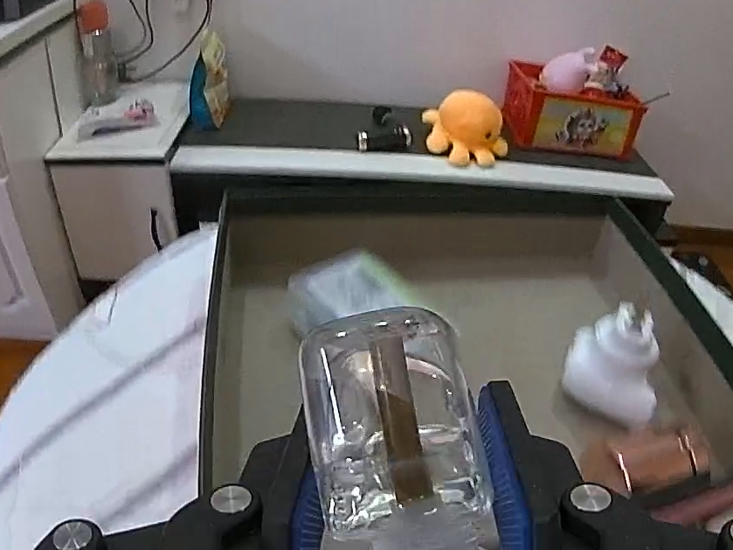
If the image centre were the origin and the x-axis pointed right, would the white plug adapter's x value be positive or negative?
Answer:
Positive
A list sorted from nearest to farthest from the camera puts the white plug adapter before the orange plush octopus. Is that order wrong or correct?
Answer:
Correct
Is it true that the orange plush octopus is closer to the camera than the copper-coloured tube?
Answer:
No
